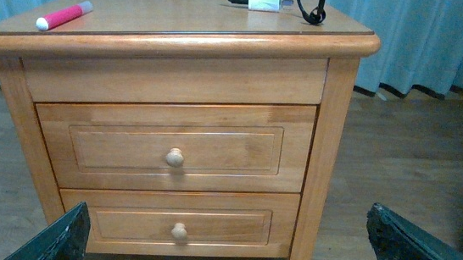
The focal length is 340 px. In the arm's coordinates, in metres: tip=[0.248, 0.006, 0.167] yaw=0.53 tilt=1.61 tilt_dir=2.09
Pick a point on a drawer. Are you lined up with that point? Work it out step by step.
Drawer: at (244, 150)
Spot straight below the gripper: below the picture
Gap right in the picture ≈ 0.057 m
Gap up in the picture ≈ 0.326 m
Picture right, in the arm's axes = (cos(yaw), sin(yaw)) = (cos(0.53), sin(0.53)) = (0.863, 0.506)
Picture up, in the arm's axes = (-sin(yaw), cos(yaw)) = (-0.506, 0.863)
Move = gap right × picture right + gap up × picture up = 0.057 × (0.863, 0.506) + 0.326 × (-0.506, 0.863) = (-0.116, 0.310) m
New position = tip + move = (0.248, 0.006) + (-0.116, 0.310) = (0.132, 0.316) m
Distance to move = √((-0.116)² + 0.310²) = 0.331 m
Lined up (within 0.02 m)? 0.331 ≥ 0.02, so no
